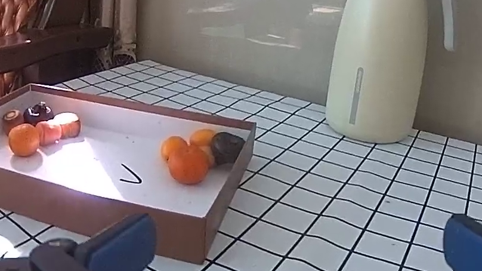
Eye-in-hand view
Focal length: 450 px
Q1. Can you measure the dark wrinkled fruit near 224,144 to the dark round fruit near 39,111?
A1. 25.8 cm

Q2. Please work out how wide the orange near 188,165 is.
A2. 4.4 cm

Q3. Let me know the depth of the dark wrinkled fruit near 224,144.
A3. 48.7 cm

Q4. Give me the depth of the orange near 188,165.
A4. 44.6 cm

